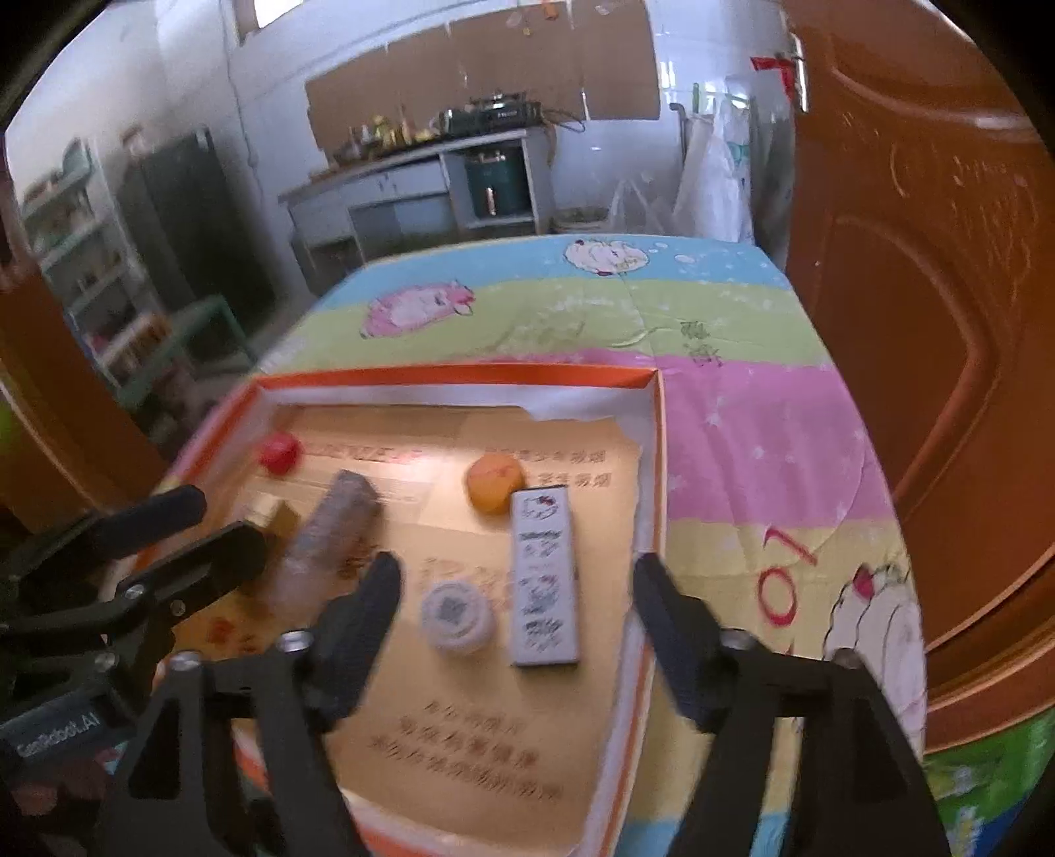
Is the 5 centimeters finger gap wide enough to fit the white cartoon-cat box at (x=544, y=577)?
A: No
B: Yes
Answer: B
Measured from the camera's view, what's the offset of the white cartoon-cat box at (x=544, y=577) from the white round lid at (x=457, y=617) in left/right, up/down and forward/back?
A: left: 3 centimeters, up: 1 centimeter and forward: 1 centimeter
B: right: 3 centimeters, up: 1 centimeter and forward: 1 centimeter
Answer: B
